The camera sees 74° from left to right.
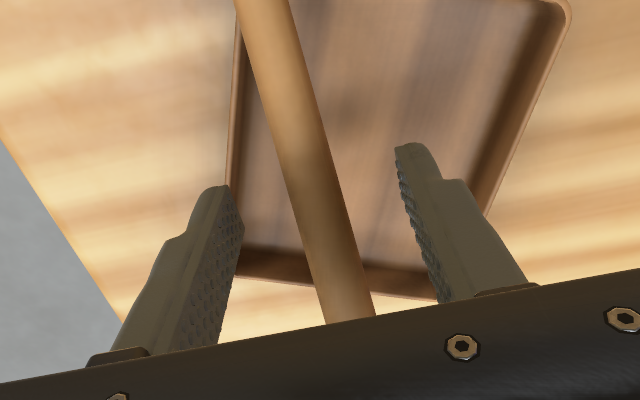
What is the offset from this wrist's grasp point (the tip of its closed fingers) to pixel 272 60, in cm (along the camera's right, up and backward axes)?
(-1.4, 4.1, 1.6)

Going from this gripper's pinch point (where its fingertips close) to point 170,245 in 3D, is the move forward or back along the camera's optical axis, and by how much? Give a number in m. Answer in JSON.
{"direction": "back", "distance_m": 0.030}

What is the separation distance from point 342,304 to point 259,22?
95mm

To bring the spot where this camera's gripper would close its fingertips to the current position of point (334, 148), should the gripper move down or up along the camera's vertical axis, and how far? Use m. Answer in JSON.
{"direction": "up", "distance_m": 0.023}

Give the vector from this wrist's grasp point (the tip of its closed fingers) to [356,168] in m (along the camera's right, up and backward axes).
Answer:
(0.021, 0.013, -0.076)

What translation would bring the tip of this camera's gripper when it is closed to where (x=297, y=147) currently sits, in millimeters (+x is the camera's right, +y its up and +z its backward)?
(-6, 13, 14)

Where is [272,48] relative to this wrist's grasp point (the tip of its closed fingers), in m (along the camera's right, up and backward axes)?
(-0.014, 0.044, 0.016)

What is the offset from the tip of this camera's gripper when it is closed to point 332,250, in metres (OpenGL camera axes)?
(0.006, -0.020, 0.012)

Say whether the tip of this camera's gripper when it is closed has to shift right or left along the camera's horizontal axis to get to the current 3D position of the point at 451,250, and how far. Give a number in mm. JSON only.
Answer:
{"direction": "right", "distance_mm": 30}

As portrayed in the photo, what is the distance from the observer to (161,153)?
8.91 inches

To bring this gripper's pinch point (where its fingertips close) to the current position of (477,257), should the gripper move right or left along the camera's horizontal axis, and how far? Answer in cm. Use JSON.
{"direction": "right", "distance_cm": 3.4}

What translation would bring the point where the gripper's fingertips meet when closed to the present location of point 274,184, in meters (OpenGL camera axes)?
(-0.023, 0.005, -0.080)

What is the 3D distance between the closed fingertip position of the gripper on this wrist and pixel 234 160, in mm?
66

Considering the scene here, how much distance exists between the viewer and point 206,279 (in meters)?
0.115

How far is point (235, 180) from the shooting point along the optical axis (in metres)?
0.221

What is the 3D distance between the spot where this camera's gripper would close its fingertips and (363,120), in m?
0.076

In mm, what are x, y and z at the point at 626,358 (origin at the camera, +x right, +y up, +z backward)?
(36, -19, -51)

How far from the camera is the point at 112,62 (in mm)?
202
